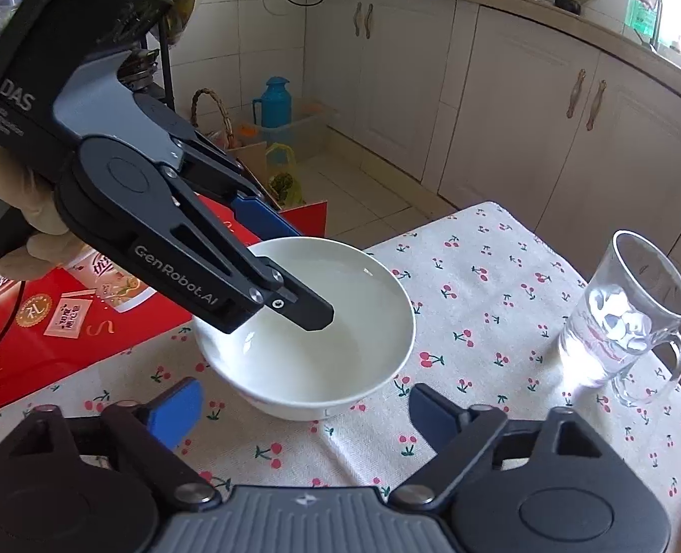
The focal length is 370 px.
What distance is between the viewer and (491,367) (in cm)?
23.7

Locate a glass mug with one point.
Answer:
(624, 321)

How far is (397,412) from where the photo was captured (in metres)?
0.21

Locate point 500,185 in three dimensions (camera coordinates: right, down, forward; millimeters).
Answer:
(486, -277, 1038)

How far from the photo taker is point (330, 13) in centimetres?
124.6

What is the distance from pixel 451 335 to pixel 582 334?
0.10m

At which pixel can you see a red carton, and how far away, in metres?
(18,336), 0.227 metres

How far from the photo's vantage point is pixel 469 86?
0.97 metres

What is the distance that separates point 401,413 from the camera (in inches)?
8.16

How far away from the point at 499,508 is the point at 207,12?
62.88 inches

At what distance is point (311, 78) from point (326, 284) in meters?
1.59

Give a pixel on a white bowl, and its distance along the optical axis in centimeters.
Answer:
(343, 340), 21.1 centimeters

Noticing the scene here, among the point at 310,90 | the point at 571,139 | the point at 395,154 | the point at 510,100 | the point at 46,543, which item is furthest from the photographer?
the point at 310,90

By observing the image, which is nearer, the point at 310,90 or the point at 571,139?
the point at 571,139

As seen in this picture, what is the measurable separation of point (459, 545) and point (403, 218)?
4.329 ft

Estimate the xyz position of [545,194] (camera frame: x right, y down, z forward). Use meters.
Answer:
(0.579, -0.234, 0.920)

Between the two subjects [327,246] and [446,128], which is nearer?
[327,246]

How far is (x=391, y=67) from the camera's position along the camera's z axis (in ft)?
3.82

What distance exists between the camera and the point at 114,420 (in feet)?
0.25

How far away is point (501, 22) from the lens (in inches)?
30.59
